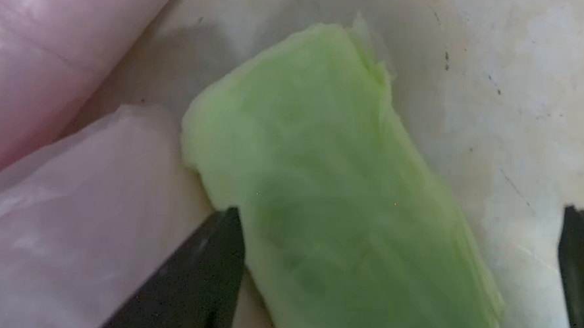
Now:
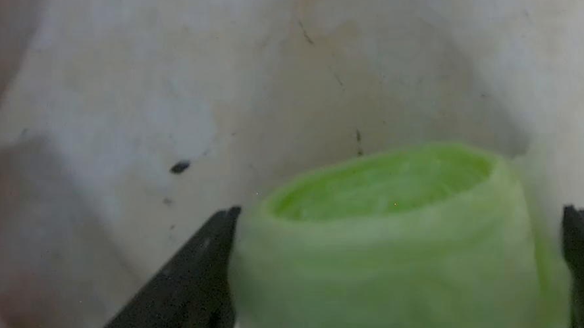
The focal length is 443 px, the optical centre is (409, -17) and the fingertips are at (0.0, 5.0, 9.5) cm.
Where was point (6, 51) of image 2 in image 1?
out of view
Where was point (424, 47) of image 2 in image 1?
[497, 4]
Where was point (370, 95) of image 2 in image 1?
[457, 30]
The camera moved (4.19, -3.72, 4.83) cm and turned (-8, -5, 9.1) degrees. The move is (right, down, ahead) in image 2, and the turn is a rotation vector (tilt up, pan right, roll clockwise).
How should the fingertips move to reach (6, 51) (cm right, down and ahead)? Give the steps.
Same point in image 1: out of view, so can't triangulate
Depth by eye: about 12.0 cm
Right of the camera = (x - centre x) * depth / focal length = (6 - 409) * 12.0 / 443 = -10.9 cm
Down from the camera = (y - centre y) * depth / focal length = (51 - (-17)) * 12.0 / 443 = 1.8 cm
Offset = (right, down, depth) - fingertips = (-10.9, 1.8, 12.0) - (0.0, 5.0, 9.5) = (-10.9, -3.2, 2.5) cm
Between the fingers? no
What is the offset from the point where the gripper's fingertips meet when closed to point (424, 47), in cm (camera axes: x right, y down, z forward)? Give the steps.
Same point in image 1: (497, 4)
Lens distortion: small
With the camera's turn undone = (497, 4) rotated by (8, 5, -9.1) degrees = (536, -76)
Parallax in y = -76 - 47 = -123 px
Pixels from centre = -76 - (-17) = -59 px
Depth = (focal length * move down - pixels from centre * move ahead) / parallax = (443 * (-3.72) - (-59) * 4.83) / (-123) = (-1647.96 - (-284.97)) / (-123) = -1362.99 / (-123) = 11.1 cm
Right of the camera = (x - centre x) * depth / focal length = (424 - 409) * 11.1 / 443 = 0.4 cm
Down from the camera = (y - centre y) * depth / focal length = (47 - (-17)) * 11.1 / 443 = 1.6 cm
Offset = (right, down, depth) - fingertips = (0.4, 1.6, 11.1) - (0.0, 5.0, 9.5) = (0.4, -3.4, 1.6) cm
Between the fingers? no
